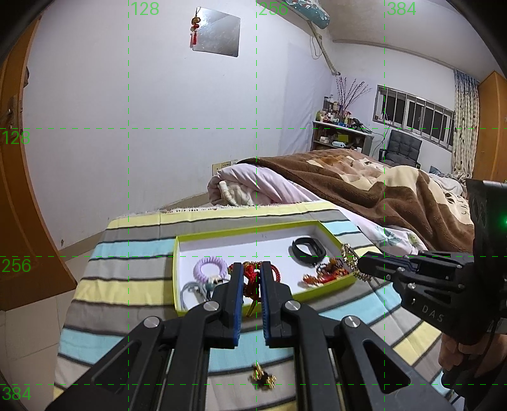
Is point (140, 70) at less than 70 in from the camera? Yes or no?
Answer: yes
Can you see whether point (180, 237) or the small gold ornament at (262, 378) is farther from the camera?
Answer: point (180, 237)
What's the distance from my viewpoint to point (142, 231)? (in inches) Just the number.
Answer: 14.4
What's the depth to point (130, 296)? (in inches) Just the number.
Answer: 9.1
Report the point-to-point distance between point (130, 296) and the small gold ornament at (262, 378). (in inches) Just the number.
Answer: 8.3
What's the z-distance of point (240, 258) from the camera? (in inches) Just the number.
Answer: 12.6
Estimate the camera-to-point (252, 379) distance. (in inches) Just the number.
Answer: 6.2
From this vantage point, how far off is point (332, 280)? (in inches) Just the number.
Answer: 10.6
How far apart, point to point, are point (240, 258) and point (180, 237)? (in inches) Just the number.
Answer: 4.3
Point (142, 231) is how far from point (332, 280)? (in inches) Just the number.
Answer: 14.6
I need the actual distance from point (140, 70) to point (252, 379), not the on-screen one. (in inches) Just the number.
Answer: 52.7
